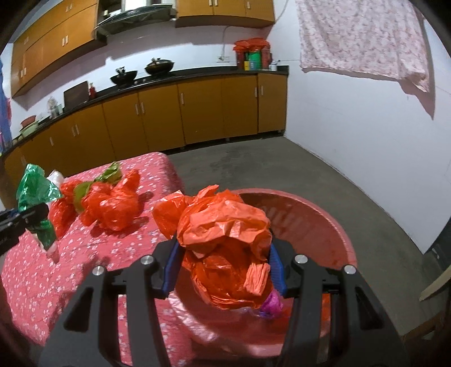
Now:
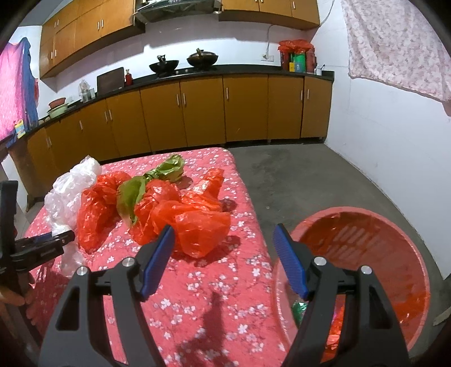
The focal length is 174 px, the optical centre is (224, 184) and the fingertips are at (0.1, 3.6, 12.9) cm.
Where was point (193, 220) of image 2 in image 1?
[110, 204]
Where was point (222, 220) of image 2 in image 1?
[128, 203]
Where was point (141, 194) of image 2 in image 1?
[86, 193]
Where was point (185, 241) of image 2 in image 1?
[107, 219]
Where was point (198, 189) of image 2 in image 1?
[120, 185]
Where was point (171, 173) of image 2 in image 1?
[110, 176]
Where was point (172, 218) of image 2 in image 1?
[99, 204]
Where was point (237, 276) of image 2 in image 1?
[141, 243]
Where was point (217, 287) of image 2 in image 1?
[128, 250]
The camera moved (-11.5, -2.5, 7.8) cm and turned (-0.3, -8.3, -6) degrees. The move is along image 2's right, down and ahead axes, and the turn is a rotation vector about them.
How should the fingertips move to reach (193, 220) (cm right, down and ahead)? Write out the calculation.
In image 1: (110, 204)
Lens distortion: too large to triangulate
Estimated depth ≈ 17.5 cm
Right of the camera ≈ -3.2 cm
Down from the camera ≈ 3.8 cm
Offset = (right, down, depth) - fingertips = (-3.2, 3.8, 17.5) - (0.1, 3.6, 12.9) = (-3.3, 0.2, 4.6) cm
Is that point where the fingertips would close? no
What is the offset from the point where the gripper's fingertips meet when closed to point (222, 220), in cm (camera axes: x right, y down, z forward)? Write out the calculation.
In image 1: (128, 203)
Lens distortion: too large to triangulate
Estimated depth ≈ 18.8 cm
Right of the camera = (x - centre x) * depth / focal length = (222 - 224) * 18.8 / 174 = -0.2 cm
Down from the camera = (y - centre y) * depth / focal length = (220 - 184) * 18.8 / 174 = 3.9 cm
Offset = (right, down, depth) - fingertips = (-0.2, 3.9, 18.8) - (0.1, 3.6, 12.9) = (-0.3, 0.3, 5.9) cm
Is that point where the fingertips would close? no
